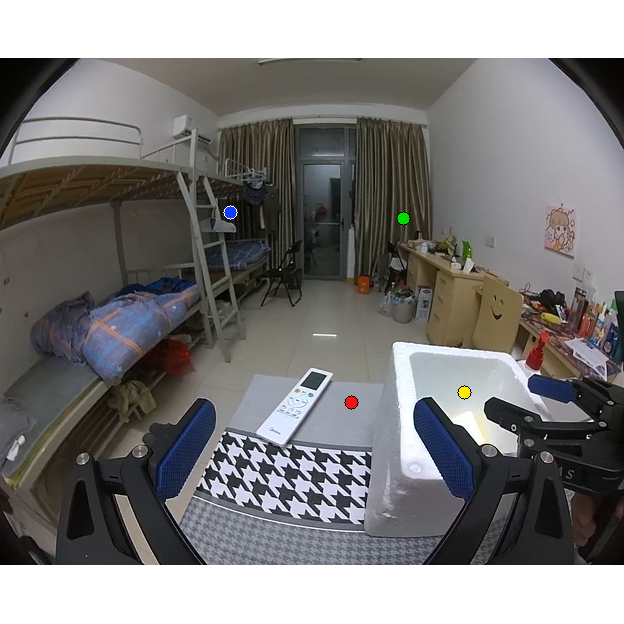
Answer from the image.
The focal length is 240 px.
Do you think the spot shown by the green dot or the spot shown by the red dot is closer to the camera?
spot shown by the red dot
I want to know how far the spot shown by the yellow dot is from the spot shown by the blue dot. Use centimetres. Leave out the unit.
400
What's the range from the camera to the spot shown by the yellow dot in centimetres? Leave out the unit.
26
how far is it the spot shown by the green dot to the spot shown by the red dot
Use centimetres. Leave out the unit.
357
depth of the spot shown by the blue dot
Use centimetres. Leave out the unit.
338
